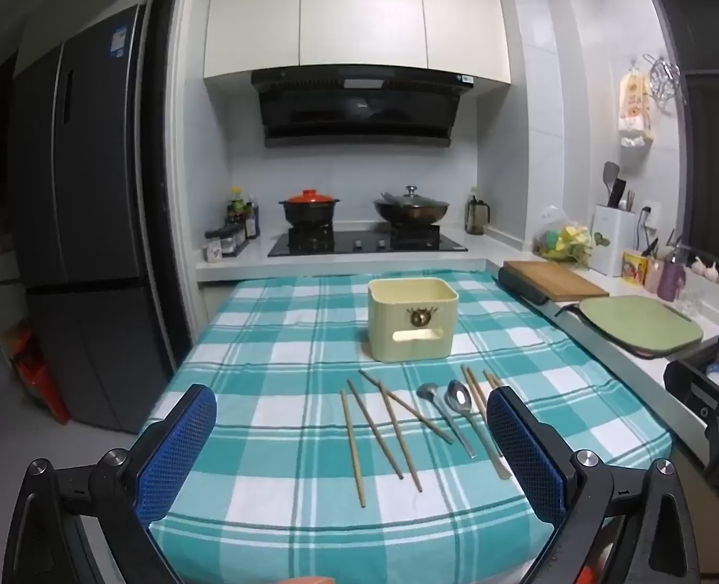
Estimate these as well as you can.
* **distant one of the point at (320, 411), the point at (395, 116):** the point at (395, 116)
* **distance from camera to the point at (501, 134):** 1.24 meters
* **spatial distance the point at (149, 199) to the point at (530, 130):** 1.38 meters
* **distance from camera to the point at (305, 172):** 1.47 meters
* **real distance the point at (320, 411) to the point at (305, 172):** 1.27 meters
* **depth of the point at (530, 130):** 1.02 meters
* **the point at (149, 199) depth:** 0.84 meters
